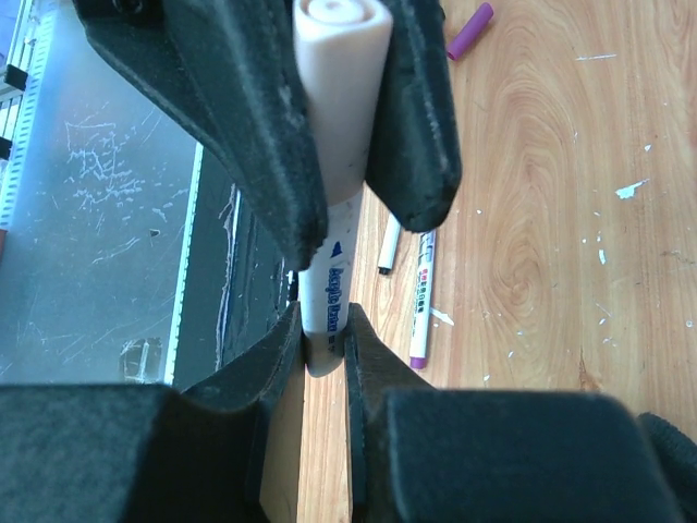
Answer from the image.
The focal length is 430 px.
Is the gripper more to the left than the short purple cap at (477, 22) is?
yep
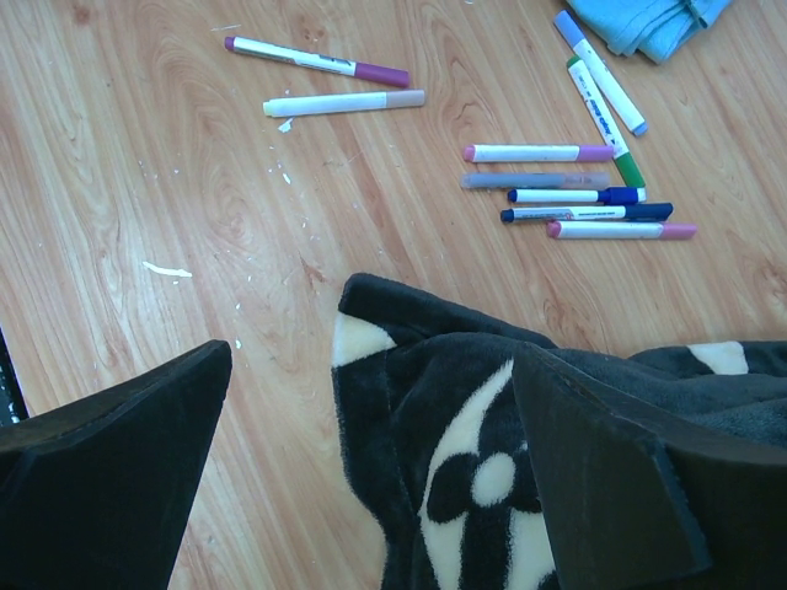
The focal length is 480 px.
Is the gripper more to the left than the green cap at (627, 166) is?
yep
